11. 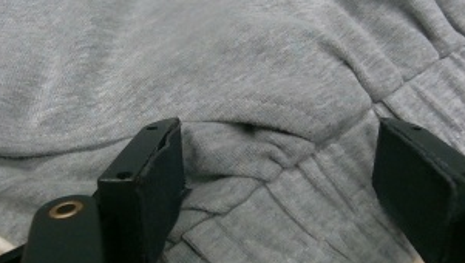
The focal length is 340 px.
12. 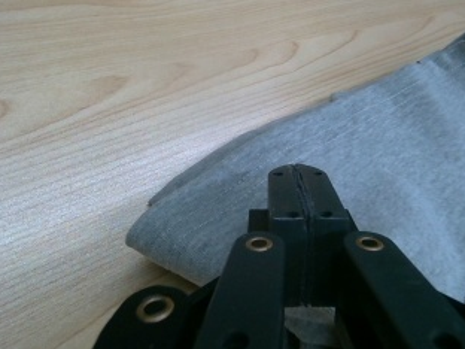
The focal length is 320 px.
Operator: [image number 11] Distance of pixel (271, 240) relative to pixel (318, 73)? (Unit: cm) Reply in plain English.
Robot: The direct distance between pixel (318, 73) and pixel (271, 240) works out to 6.0 centimeters.
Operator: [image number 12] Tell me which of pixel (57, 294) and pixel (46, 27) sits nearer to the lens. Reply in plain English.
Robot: Of pixel (57, 294) and pixel (46, 27), the shallower in depth is pixel (57, 294).
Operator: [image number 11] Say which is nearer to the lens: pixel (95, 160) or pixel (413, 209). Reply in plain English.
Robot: Pixel (95, 160) and pixel (413, 209) differ in depth, and the closer of them is pixel (413, 209).
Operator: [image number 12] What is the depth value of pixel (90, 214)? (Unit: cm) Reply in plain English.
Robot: Pixel (90, 214) appears at a camera distance of 13.9 centimeters.
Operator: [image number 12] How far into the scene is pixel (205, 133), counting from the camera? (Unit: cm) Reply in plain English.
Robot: Relative to the camera, pixel (205, 133) sits at a depth of 17.0 centimeters.
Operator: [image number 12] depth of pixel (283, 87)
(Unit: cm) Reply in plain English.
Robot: The range from the camera to pixel (283, 87) is 19.9 centimeters.
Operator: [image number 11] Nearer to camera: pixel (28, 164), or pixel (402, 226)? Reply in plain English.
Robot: Comparing pixel (28, 164) and pixel (402, 226), the smaller distance from the camera belongs to pixel (402, 226).
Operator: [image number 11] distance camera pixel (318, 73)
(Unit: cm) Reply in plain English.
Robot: The camera is separated from pixel (318, 73) by 11.8 centimeters.
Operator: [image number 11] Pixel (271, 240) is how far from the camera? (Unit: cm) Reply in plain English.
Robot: Seen from the camera, pixel (271, 240) lies at a depth of 9.4 centimeters.
